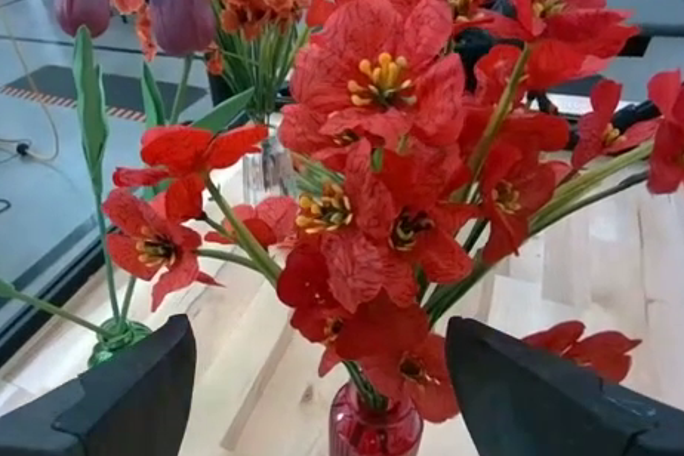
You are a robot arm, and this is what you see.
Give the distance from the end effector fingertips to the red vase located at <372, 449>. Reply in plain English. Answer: I'd put it at 172 millimetres.
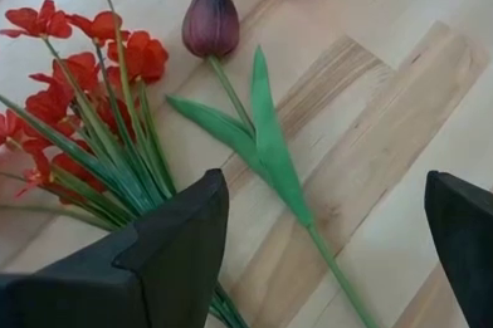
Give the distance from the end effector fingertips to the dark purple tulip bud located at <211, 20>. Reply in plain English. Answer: I'd put it at 162 millimetres.
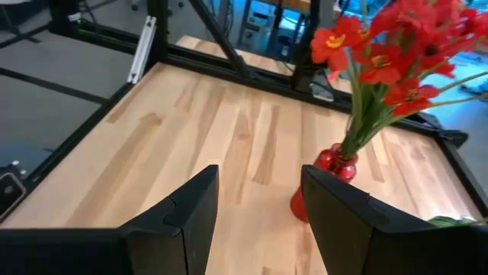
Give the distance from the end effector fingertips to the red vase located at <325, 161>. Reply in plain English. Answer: I'd put it at 227 millimetres.
